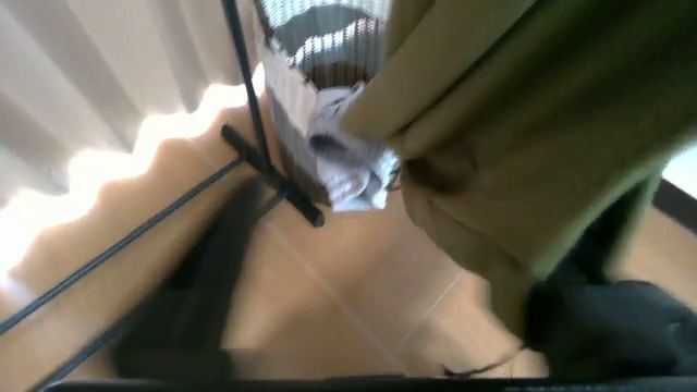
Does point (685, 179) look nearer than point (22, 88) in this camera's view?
No

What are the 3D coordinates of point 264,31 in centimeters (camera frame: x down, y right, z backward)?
(-24.4, -12.2, -52.1)

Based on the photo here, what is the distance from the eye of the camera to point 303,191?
86.7 cm

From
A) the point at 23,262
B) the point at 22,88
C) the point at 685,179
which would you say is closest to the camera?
the point at 22,88

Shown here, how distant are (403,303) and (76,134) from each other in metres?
0.800

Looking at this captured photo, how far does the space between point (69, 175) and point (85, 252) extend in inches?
7.30

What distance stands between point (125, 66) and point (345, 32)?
0.493 meters

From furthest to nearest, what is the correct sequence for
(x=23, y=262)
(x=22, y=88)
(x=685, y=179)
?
(x=685, y=179), (x=23, y=262), (x=22, y=88)

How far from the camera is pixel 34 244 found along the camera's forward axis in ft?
2.521

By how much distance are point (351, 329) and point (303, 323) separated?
0.104 m

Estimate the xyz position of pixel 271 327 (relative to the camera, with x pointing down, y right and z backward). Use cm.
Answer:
(27.8, -15.7, -74.2)

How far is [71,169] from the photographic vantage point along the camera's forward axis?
80.6 cm

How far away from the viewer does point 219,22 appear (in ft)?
2.719

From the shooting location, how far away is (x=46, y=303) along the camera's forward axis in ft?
2.347

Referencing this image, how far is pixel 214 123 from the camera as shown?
38.06 inches

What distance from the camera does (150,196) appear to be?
0.851 meters

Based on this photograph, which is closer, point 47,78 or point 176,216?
point 47,78

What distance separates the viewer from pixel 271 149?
902 mm

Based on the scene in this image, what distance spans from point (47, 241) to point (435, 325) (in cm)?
88.3

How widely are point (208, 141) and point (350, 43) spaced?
1.469 ft

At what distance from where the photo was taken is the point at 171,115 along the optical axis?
90.0 cm

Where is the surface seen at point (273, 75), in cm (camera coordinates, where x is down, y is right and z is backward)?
(-18.9, -11.4, -55.6)
